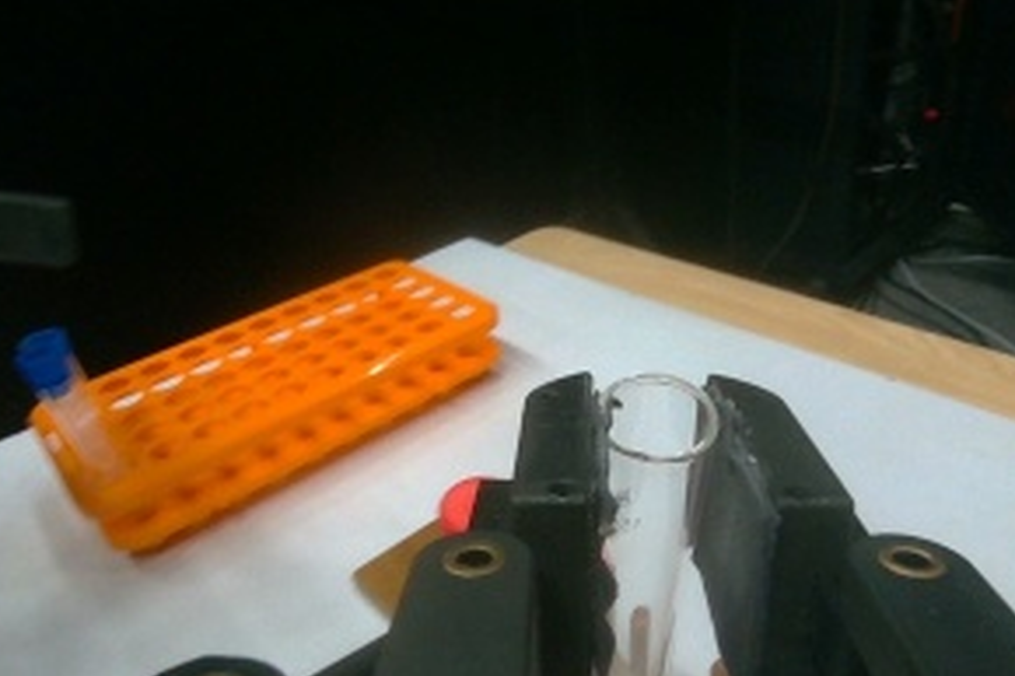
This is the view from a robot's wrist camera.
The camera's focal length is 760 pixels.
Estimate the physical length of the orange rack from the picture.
Roughly 9.3 inches
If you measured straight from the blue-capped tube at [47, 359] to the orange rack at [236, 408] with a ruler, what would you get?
Roughly 3.7 inches
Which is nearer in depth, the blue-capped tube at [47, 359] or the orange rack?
The blue-capped tube
